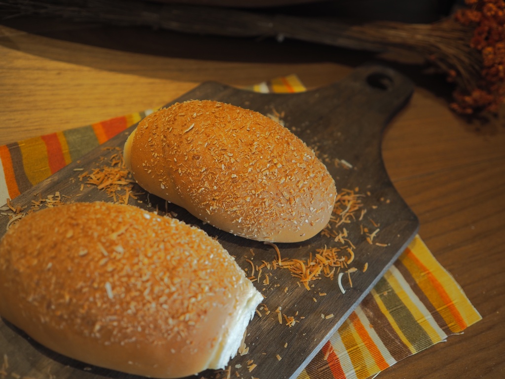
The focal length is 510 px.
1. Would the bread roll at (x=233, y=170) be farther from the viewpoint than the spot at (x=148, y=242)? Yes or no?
Yes
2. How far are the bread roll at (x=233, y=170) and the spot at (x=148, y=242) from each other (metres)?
0.071
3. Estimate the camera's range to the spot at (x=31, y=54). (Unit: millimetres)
402
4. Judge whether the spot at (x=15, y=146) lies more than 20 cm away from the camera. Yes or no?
Yes
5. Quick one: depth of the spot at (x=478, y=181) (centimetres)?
42.2
